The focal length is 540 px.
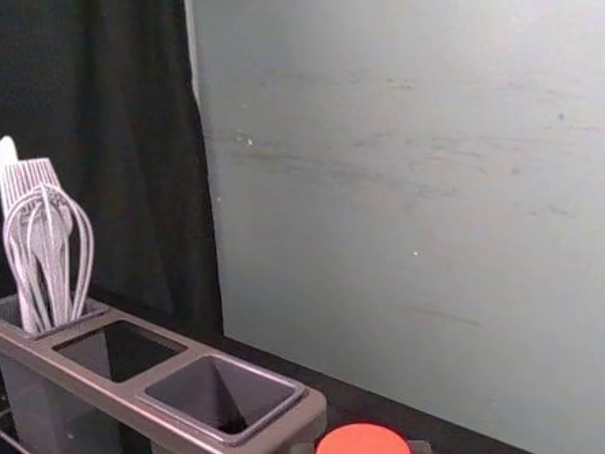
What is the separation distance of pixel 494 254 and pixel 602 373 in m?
0.21

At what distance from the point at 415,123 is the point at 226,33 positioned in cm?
37.3

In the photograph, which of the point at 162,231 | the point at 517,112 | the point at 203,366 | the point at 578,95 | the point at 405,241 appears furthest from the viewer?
the point at 162,231

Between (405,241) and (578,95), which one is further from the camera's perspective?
(405,241)

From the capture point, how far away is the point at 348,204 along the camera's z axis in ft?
2.79

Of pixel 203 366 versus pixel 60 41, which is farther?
pixel 60 41

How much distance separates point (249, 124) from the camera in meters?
0.93

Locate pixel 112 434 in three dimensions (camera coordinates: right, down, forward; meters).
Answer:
(-0.125, 0.137, 0.347)

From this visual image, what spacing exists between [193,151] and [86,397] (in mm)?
753

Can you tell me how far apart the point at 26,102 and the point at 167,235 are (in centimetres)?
31.5

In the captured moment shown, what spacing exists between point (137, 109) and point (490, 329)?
0.67 meters

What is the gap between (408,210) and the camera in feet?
2.58

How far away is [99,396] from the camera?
24.9 cm

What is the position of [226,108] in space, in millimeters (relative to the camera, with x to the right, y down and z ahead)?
(-132, -207, 958)

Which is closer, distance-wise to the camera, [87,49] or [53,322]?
[53,322]

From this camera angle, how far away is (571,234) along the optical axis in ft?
2.15

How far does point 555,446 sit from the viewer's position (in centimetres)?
73.4

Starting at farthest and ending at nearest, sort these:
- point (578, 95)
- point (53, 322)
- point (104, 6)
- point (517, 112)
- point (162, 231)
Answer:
point (162, 231)
point (104, 6)
point (517, 112)
point (578, 95)
point (53, 322)

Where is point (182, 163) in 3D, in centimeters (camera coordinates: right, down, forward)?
(-21.3, -11.2, 97.5)

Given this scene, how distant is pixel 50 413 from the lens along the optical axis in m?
0.32

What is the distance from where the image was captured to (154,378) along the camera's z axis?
0.832 feet

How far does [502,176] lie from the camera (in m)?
0.69

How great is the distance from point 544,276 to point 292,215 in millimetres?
417
